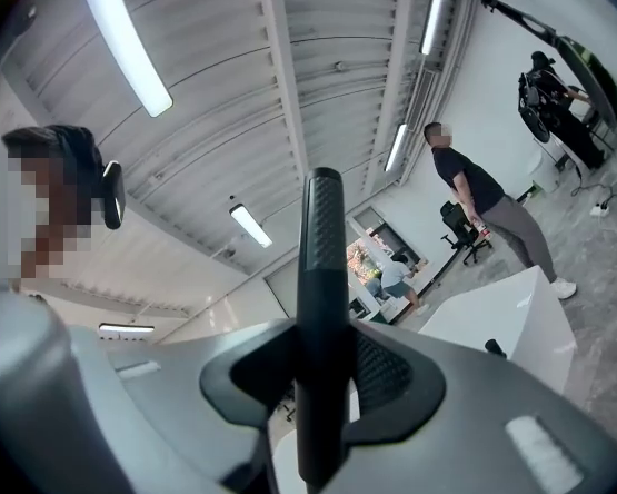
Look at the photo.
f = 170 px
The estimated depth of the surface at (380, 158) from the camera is 293.6 centimeters.
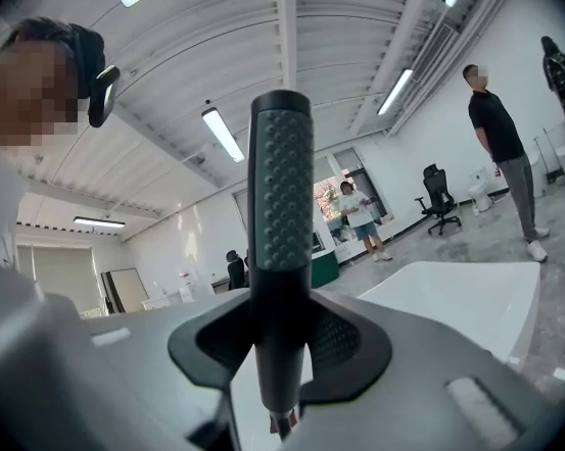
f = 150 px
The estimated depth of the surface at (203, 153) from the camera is 197.8 centimeters.
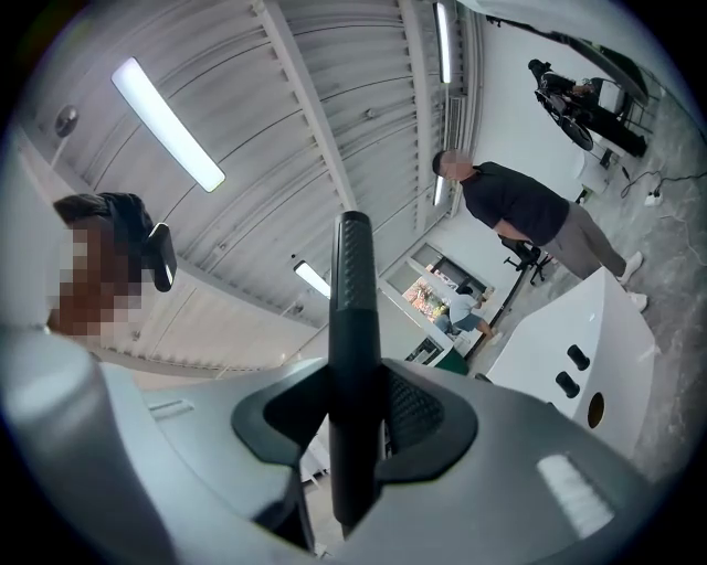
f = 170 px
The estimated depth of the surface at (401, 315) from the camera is 378.4 centimeters.
